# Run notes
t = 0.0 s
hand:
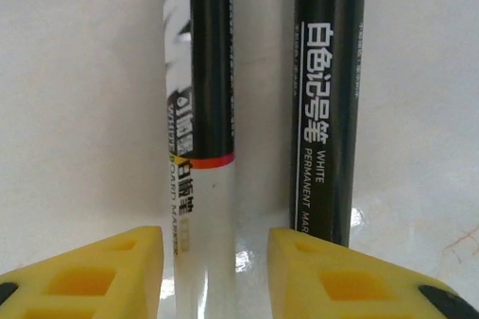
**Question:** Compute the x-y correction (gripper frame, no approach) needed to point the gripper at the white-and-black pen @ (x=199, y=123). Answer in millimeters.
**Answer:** Left by 4mm; up by 36mm.

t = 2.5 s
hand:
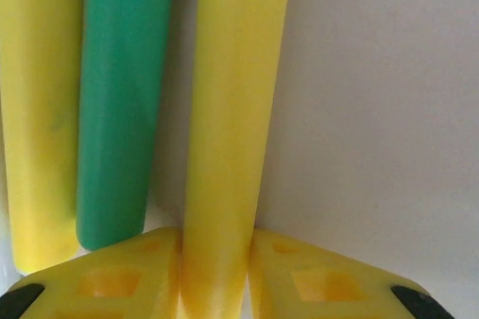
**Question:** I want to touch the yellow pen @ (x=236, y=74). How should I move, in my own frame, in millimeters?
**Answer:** Right by 3mm; up by 49mm; back by 9mm.

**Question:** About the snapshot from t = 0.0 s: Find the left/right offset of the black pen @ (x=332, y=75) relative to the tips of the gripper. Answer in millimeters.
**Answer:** Right by 24mm.

